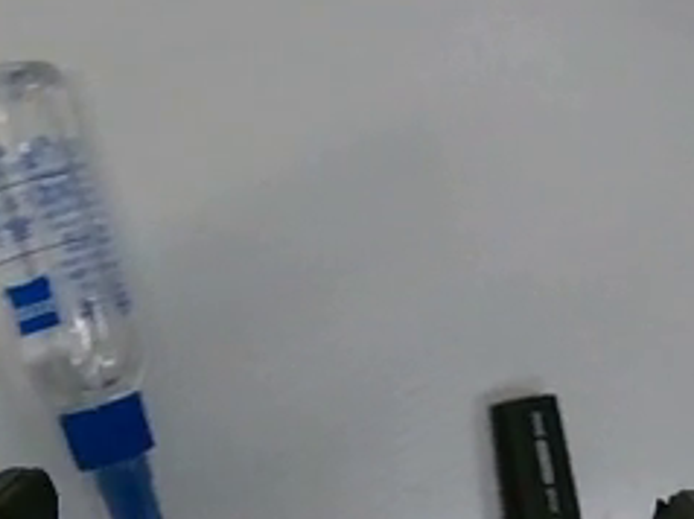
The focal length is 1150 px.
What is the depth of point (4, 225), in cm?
29.1
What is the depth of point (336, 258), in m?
0.356
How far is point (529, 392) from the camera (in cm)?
38.3
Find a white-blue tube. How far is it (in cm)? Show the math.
Location: (53, 266)
Endpoints: (7, 323), (124, 277)
Apparent size = √((124 − 7)² + (323 − 277)²) = 126 px
Physical size ≈ 3.2 cm
Distance = focal length × physical size / apparent size = 1150 × 3.2 / 126 = 29.2 cm
